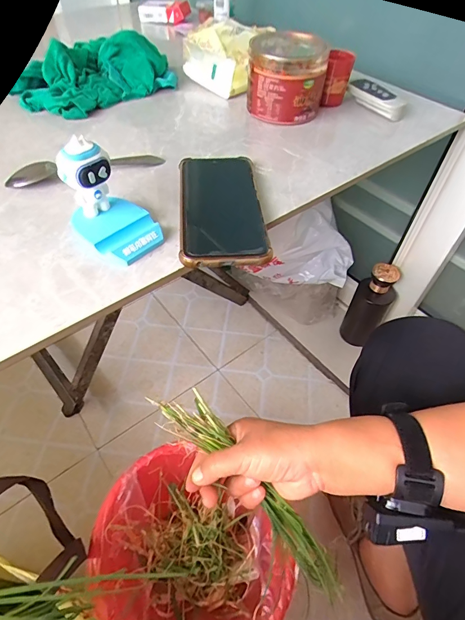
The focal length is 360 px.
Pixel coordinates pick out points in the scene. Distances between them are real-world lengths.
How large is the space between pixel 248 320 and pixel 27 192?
0.637 metres

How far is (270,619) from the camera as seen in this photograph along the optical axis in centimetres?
40.2

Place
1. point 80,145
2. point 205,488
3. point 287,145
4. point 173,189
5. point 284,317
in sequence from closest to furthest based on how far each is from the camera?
point 80,145, point 205,488, point 173,189, point 287,145, point 284,317

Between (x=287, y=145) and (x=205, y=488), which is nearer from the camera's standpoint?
(x=205, y=488)

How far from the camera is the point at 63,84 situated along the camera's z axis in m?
0.482

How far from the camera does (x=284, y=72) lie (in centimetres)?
43.3

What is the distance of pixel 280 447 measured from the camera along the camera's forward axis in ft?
1.008

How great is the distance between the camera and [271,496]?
13.30 inches

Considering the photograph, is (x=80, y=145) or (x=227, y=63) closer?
(x=80, y=145)

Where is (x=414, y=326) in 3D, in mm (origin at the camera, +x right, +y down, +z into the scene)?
(213, 19, 424)

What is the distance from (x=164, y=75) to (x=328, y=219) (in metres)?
0.402

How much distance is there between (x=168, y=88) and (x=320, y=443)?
0.520 m

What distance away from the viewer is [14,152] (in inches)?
16.64

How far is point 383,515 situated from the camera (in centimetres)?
31.3

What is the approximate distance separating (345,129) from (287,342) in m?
0.525

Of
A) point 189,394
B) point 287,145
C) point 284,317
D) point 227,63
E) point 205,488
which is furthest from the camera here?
point 284,317

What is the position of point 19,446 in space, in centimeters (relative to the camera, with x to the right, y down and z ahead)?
(-42.5, 27.4, 72.3)

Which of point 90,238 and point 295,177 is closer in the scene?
point 90,238

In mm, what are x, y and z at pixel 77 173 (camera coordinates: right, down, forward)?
(-122, -108, 285)

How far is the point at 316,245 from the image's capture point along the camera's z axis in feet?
2.420

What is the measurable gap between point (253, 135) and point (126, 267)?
26.1 centimetres

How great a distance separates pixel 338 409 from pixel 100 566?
1.765 ft

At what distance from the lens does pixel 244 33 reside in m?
0.524
